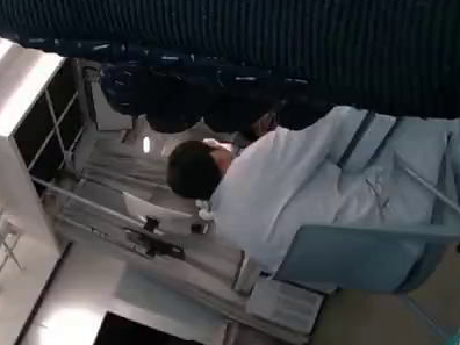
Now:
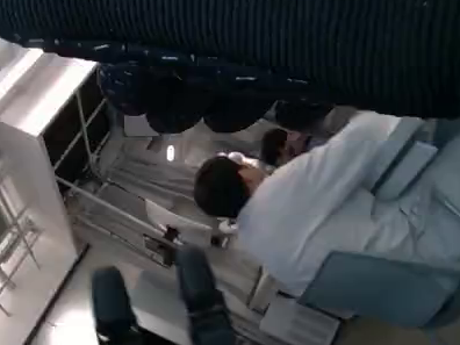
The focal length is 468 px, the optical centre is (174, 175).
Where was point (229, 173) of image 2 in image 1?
[201, 156]
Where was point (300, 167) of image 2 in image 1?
[267, 145]
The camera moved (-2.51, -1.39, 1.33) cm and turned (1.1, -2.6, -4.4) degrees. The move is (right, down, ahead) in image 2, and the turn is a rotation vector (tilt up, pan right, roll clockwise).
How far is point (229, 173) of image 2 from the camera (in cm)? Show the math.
Same point in image 1: (201, 156)
Lens distortion: small
Corrected for the turn = (201, 156) rotated by (-1.1, 2.6, 4.4) degrees = (223, 168)
Parallax in x = 223 - 229 = -6 px, too small to triangulate
Depth ≈ 144.6 cm
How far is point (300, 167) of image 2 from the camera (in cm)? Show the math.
Same point in image 1: (267, 145)
Lens distortion: small
Corrected for the turn = (267, 145) rotated by (-1.1, 2.6, 4.4) degrees = (291, 162)
Parallax in x = 291 - 300 = -9 px, too small to triangulate
Depth ≈ 134.8 cm
